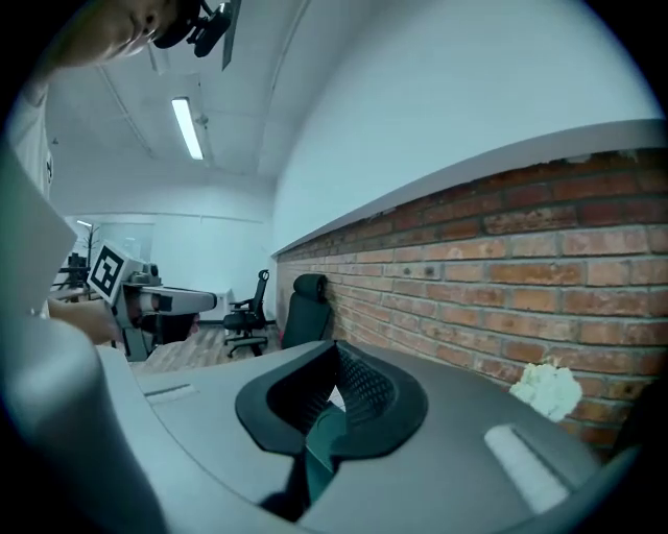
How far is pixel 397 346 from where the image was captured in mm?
519

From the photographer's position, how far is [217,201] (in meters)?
2.56

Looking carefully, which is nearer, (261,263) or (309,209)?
(309,209)

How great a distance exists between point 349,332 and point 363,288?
0.27 metres

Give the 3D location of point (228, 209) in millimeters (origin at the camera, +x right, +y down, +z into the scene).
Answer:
(-2125, -1104, 2668)

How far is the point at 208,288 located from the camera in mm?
2501

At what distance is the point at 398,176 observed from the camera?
1.271 ft

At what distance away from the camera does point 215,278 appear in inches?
101.42

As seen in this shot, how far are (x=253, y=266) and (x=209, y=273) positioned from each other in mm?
869

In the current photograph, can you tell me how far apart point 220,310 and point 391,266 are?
10.805ft

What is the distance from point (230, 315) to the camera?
6.482ft

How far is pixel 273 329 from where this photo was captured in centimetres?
275.7

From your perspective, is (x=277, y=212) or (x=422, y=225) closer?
(x=422, y=225)

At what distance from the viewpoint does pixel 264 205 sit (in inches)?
118.09

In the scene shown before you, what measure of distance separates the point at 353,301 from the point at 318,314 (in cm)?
25.6

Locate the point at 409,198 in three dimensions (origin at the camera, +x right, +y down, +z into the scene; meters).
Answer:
(0.229, -0.204, 0.439)

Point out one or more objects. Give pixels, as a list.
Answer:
- green container (320,442)

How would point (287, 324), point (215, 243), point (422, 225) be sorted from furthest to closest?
point (215, 243), point (287, 324), point (422, 225)
